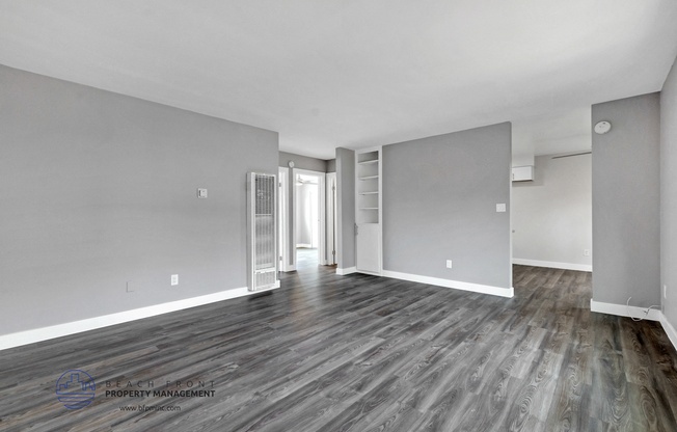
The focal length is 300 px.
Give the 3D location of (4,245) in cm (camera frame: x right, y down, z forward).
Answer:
(-286, 25, 255)

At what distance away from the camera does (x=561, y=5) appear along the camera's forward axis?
1.86 metres

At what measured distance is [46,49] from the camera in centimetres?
234

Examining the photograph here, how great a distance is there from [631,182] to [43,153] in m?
6.00

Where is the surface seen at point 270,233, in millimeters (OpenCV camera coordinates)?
(-1008, 254, 4414)

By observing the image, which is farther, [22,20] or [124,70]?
[124,70]

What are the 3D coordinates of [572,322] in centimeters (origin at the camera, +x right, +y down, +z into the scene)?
(248, 113, 316)

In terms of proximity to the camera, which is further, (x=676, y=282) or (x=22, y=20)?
(x=676, y=282)

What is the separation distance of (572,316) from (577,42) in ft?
9.19

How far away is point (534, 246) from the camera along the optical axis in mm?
6625

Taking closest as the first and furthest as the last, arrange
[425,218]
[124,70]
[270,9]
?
[270,9]
[124,70]
[425,218]

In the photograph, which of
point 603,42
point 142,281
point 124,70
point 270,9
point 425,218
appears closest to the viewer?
point 270,9

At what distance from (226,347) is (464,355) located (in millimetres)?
2004

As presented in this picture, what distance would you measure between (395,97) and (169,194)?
9.32 feet

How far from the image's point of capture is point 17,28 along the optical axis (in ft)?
6.81

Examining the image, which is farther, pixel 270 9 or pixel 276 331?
pixel 276 331

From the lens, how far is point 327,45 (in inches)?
89.7

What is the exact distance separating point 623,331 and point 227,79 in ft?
14.9

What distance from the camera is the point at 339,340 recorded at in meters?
2.72

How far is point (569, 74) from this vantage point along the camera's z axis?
2770 millimetres

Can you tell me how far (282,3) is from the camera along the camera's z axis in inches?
72.3

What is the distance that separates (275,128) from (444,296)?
3.47 metres

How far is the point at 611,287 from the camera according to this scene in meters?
3.42
